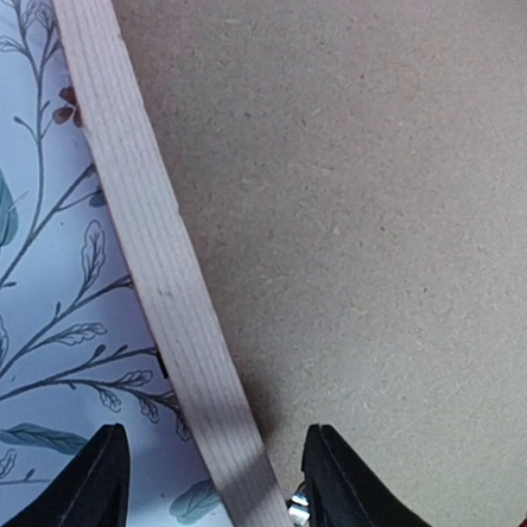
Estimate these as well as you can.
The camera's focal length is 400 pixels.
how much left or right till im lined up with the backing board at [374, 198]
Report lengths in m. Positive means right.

+0.05

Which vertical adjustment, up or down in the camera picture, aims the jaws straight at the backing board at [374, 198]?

up

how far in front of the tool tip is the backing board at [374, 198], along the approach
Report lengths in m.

0.06

